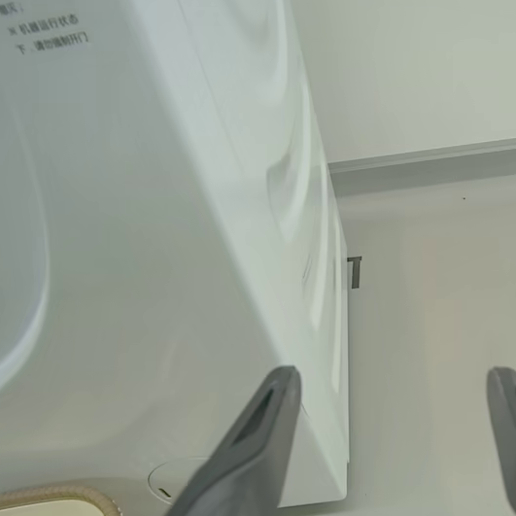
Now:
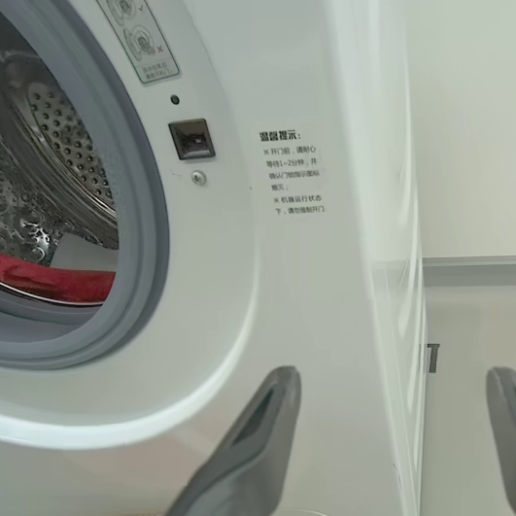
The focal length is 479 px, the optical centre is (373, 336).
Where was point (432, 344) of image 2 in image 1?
[353, 257]
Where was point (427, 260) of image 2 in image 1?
[335, 163]
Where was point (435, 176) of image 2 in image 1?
[334, 61]
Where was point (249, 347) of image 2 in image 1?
[58, 268]
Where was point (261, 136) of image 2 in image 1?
out of view
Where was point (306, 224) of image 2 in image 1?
[70, 68]
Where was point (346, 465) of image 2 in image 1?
[236, 402]
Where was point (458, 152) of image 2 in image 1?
[356, 28]
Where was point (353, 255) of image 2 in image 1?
[154, 110]
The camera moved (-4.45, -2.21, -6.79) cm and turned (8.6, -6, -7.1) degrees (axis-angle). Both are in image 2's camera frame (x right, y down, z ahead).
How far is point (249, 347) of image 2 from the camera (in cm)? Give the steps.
Match in image 1: (58, 268)
Lens distortion: small
Corrected for the turn = (58, 268) rotated by (-8.6, 6, 7.1) degrees = (135, 310)
Shift in x = 135 − 249 = -114 px
Pixels from centre = 135 − 373 = -238 px
Depth = (focal length × move right − pixels from centre × move ahead) / shift = (479 × (-4.45) − (-238) × (-6.79)) / (-114) = (-2131.55 − 1616.02) / (-114) = -3747.57 / (-114) = 32.9 cm
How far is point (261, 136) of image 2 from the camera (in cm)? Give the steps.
Match in image 1: out of view, so can't triangulate
Depth ≈ 23.8 cm
